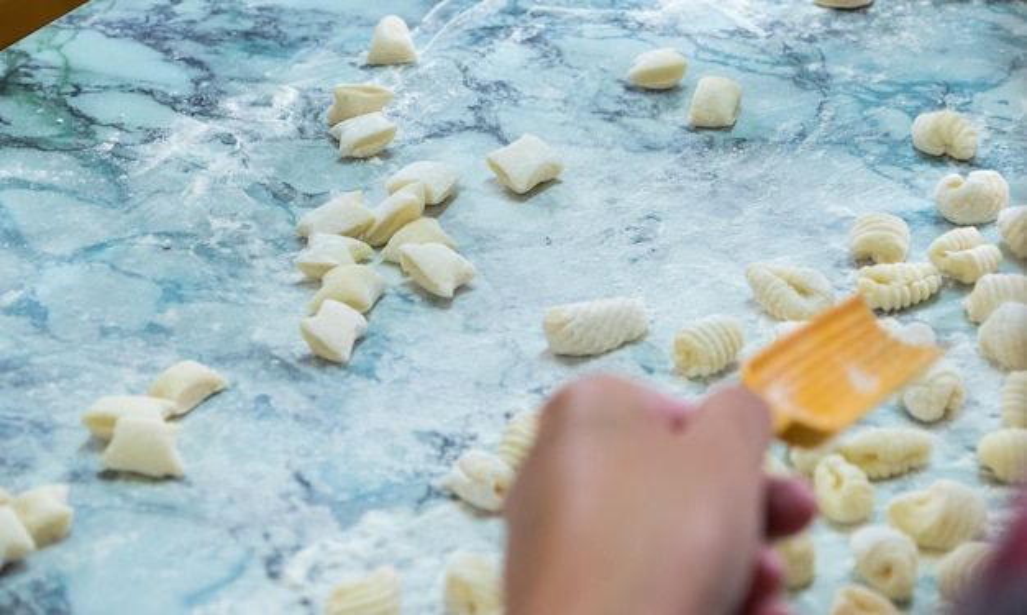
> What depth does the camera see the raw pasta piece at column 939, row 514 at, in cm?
57.8
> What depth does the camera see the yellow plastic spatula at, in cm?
51.3
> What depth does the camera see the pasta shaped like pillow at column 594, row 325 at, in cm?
66.0
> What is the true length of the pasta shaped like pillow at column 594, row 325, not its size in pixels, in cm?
3.4
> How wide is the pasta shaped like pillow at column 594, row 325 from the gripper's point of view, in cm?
1.7
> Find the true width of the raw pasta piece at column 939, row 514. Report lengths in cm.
2.0
